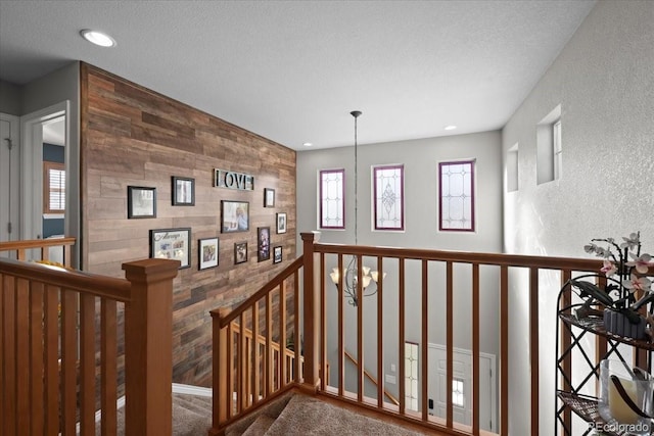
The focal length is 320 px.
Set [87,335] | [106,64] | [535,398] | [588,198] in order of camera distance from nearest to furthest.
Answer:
[87,335] → [535,398] → [588,198] → [106,64]

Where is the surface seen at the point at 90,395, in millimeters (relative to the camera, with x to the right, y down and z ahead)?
(-788, 592, 1057)

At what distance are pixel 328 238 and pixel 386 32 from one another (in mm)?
4320

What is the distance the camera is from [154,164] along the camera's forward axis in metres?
3.26

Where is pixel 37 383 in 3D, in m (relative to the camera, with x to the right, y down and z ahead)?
(-1.13, 0.65, 1.24)

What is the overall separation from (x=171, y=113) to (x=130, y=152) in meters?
0.69

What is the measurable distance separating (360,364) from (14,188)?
352 cm

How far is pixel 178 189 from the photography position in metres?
3.54

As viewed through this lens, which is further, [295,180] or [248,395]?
[295,180]

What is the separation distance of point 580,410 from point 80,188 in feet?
11.3

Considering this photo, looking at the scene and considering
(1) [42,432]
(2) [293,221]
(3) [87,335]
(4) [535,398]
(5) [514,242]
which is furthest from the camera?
(2) [293,221]

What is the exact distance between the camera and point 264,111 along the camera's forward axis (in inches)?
153

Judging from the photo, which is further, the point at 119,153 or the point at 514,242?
the point at 514,242

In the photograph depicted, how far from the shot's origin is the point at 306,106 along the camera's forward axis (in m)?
3.72

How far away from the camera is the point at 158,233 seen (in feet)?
10.8

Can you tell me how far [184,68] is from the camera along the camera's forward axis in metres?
2.75

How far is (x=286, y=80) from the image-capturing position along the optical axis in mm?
2971

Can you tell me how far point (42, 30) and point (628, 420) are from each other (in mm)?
3717

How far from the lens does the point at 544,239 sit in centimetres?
284

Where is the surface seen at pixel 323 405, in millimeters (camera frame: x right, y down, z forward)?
(-20, 1072, 1809)

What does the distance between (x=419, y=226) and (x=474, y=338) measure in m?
3.91

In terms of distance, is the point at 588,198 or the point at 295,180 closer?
the point at 588,198

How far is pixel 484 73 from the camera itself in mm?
2834
